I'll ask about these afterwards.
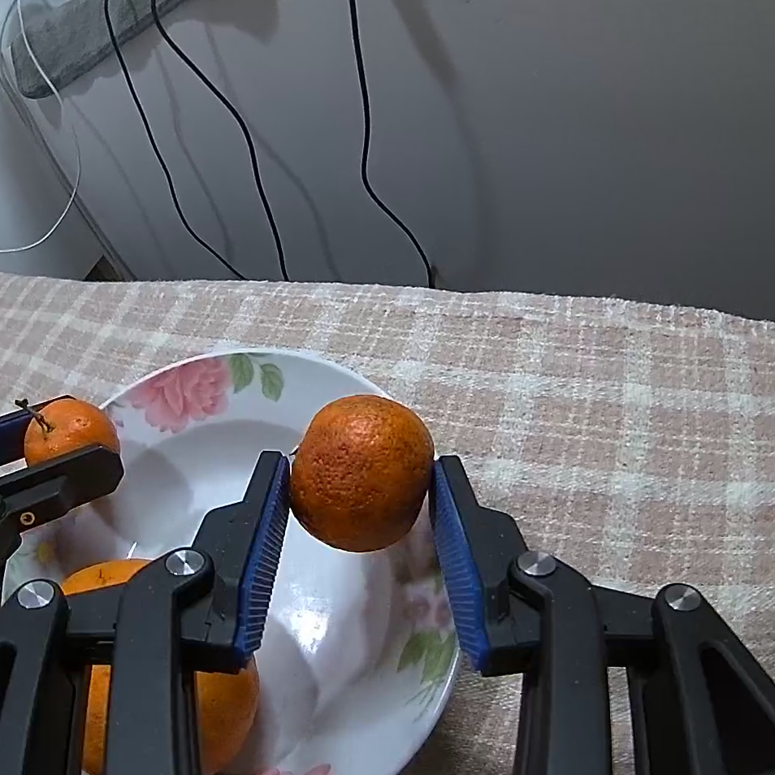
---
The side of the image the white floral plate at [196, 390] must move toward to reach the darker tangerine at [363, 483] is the right.
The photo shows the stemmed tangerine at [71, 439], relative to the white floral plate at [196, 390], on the left.
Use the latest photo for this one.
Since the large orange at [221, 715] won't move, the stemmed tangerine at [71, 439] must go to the right in the image to meet it.
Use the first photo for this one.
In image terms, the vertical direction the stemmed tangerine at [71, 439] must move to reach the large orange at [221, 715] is down.
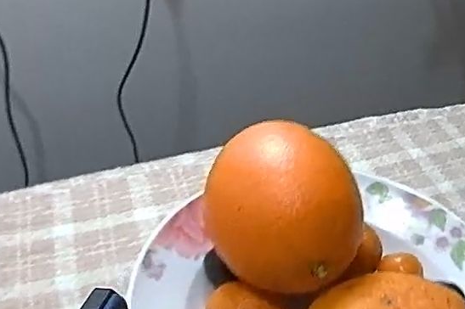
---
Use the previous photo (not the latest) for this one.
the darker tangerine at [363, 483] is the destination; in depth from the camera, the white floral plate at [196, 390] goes closer
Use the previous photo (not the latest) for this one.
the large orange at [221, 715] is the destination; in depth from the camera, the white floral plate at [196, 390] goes closer
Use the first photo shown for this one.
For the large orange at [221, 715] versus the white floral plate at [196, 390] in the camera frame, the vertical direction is down.
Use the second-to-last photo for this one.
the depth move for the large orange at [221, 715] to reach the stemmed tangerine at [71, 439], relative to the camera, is farther
